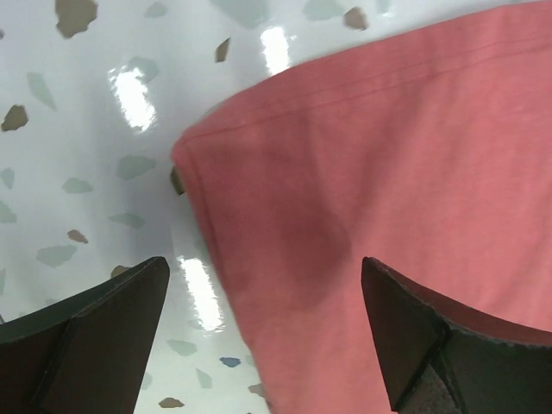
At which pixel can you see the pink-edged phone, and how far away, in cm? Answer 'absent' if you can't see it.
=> absent
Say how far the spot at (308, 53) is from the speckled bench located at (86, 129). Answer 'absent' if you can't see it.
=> 9.8 centimetres
